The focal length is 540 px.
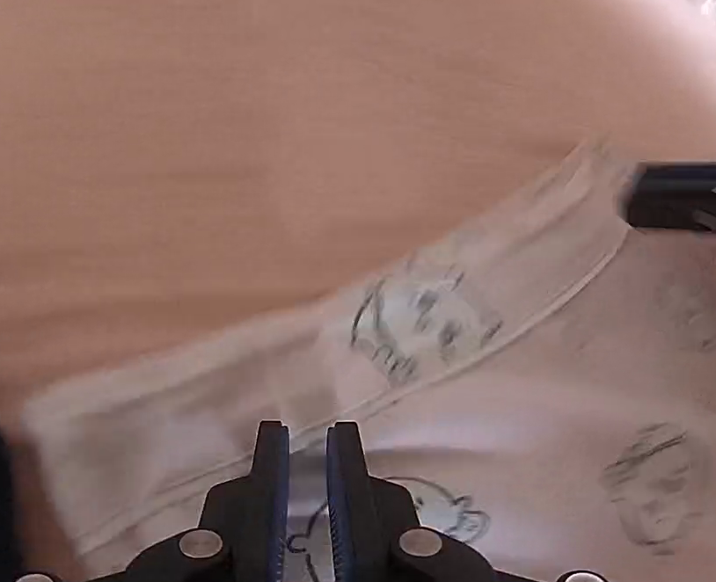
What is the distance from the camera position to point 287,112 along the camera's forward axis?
0.16 meters

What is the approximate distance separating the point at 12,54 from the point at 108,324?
126 mm

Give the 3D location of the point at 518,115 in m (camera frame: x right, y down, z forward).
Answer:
(0.058, -0.062, 0.180)

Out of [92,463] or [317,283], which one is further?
[317,283]

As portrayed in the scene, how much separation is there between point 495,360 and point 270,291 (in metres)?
0.06

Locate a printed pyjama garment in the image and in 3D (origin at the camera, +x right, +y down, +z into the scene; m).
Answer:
[617, 452], at (0.074, 0.045, 0.135)

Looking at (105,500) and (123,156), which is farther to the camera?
(123,156)

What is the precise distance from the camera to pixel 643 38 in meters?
0.25

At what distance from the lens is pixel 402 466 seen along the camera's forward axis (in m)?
0.12

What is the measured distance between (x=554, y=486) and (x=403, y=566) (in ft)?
0.24

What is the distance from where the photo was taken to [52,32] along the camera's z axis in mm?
164

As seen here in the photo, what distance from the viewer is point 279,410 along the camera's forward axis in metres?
0.12

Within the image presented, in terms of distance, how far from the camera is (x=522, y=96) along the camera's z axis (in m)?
0.19

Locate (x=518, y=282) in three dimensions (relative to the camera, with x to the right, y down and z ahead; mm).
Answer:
(46, -2, 149)

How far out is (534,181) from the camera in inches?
6.52

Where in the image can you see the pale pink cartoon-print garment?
[617,399]

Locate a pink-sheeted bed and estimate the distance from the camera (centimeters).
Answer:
(222, 118), 15.1 centimeters

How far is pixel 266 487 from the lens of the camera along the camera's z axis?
0.288ft

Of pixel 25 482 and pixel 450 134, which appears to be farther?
pixel 450 134

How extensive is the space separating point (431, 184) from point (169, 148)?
7.6 centimetres
